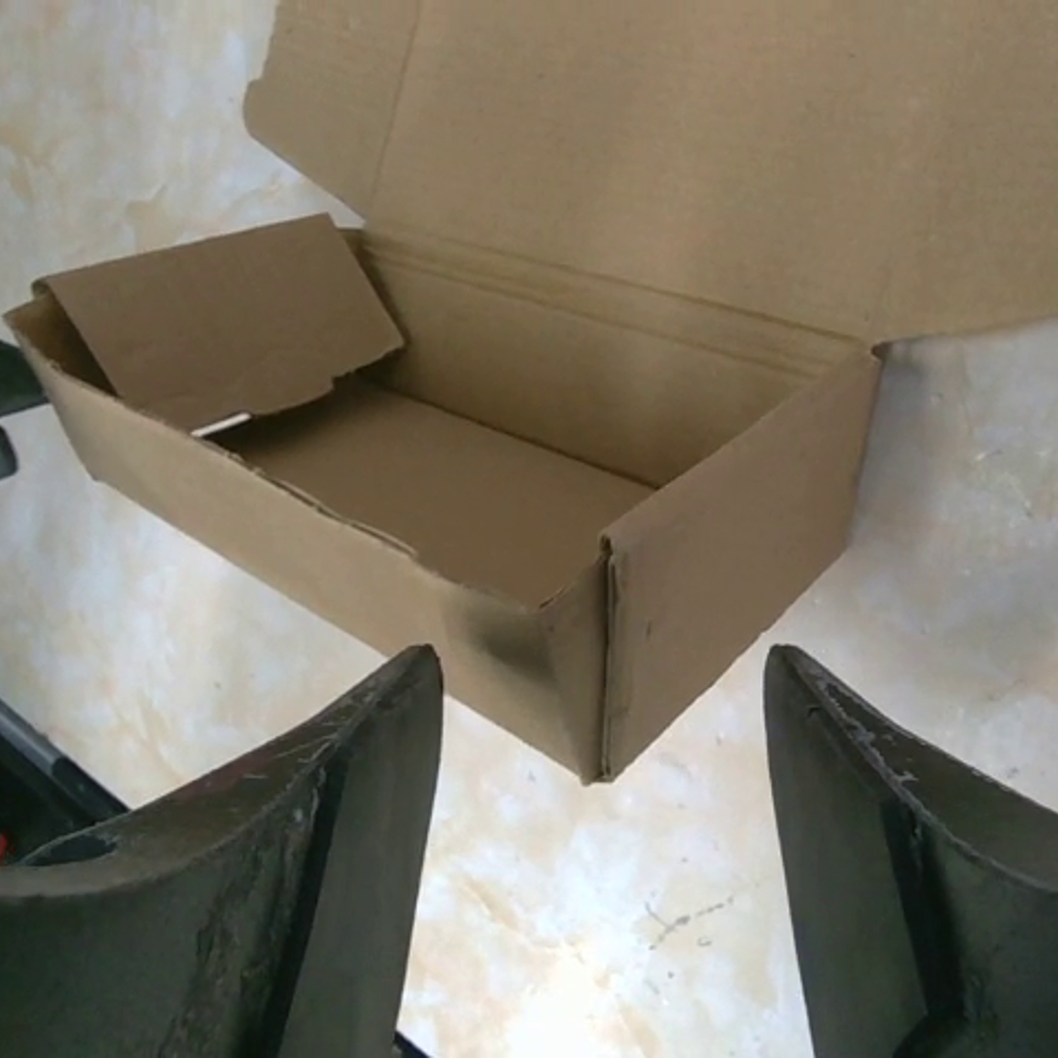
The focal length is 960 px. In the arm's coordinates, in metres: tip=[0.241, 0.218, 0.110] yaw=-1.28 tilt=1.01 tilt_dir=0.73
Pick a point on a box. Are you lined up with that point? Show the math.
Box: pixel (702, 192)
Spot straight below the gripper: (610, 665)
Gap right in the image ≈ -0.032 m (measured parallel to the ground, though from here the point appears right of the landing spot)
Gap up in the image ≈ 0.109 m
Image right, in the arm's axes = (cos(yaw), sin(yaw)) = (cos(-1.28), sin(-1.28)) = (0.287, -0.958)
Image up, in the arm's axes = (-sin(yaw), cos(yaw)) = (0.958, 0.287)
Move = gap right × image right + gap up × image up = -0.032 × (0.287, -0.958) + 0.109 × (0.958, 0.287) = (0.095, 0.062) m
New position = tip + move = (0.241, 0.218) + (0.095, 0.062) = (0.336, 0.280) m
Distance to move = √(0.095² + 0.062²) = 0.113 m
Lined up (within 0.02 m)? 0.113 ≥ 0.02, so no
